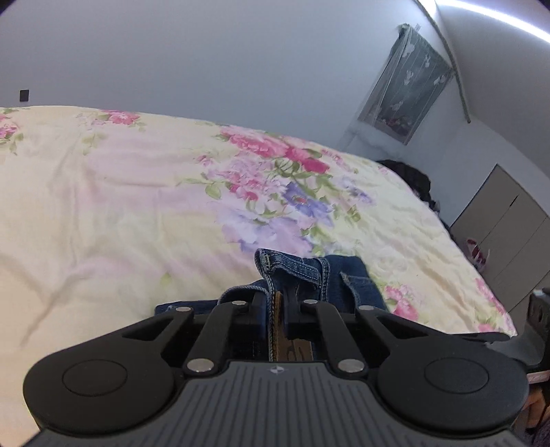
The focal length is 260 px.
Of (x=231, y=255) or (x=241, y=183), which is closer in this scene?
(x=231, y=255)

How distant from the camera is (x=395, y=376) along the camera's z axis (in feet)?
0.170

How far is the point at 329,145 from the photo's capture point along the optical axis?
208.4 centimetres

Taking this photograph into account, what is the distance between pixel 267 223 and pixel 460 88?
303.0 cm

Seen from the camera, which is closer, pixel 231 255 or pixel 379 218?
pixel 231 255

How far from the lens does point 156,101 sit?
133.7 cm

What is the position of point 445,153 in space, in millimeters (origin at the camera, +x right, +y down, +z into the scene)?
(2163, -960, 2639)

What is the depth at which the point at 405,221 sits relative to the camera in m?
0.606

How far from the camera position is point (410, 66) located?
169.6 cm

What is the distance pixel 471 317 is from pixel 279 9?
1782 millimetres

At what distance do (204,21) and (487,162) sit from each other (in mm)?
3098

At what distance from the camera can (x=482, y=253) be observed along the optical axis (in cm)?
210.5

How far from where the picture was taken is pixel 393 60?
162.6 centimetres

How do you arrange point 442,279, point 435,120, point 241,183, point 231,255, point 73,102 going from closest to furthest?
point 231,255
point 241,183
point 442,279
point 73,102
point 435,120

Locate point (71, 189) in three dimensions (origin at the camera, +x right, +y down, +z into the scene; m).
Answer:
(-0.281, -0.054, 0.266)

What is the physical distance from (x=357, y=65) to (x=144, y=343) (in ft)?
6.929

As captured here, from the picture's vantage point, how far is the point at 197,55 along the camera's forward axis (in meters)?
1.233
